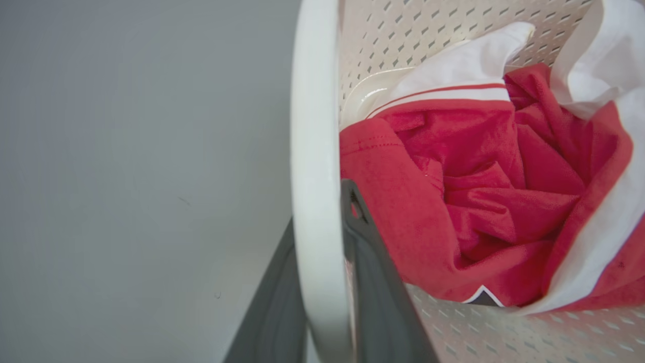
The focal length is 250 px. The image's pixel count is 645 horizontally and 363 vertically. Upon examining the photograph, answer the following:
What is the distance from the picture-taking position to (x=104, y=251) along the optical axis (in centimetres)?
32.1

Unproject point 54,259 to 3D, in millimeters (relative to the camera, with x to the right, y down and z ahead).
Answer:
(-357, 105, 313)

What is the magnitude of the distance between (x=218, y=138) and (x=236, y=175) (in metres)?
0.062

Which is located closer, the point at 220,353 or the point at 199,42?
the point at 220,353

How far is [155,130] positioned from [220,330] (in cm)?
29.1

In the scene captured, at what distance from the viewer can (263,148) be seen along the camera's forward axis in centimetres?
36.5

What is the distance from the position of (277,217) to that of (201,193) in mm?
111

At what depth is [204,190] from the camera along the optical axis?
0.347 m

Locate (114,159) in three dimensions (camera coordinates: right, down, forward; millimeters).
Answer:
(-295, -32, 343)

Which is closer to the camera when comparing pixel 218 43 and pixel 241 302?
pixel 241 302

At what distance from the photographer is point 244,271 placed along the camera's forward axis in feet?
1.097

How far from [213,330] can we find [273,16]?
1.581ft

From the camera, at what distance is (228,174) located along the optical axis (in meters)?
0.354

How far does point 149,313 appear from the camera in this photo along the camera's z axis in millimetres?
313

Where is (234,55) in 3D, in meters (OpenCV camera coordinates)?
(-0.140, -0.200, 0.386)

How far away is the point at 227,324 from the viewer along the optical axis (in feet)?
1.053

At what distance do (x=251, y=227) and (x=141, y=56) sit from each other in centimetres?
31.8

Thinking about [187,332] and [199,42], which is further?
[199,42]

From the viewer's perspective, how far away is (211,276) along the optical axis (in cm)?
32.9

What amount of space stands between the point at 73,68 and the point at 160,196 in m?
0.255

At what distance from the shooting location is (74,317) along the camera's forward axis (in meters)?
0.303
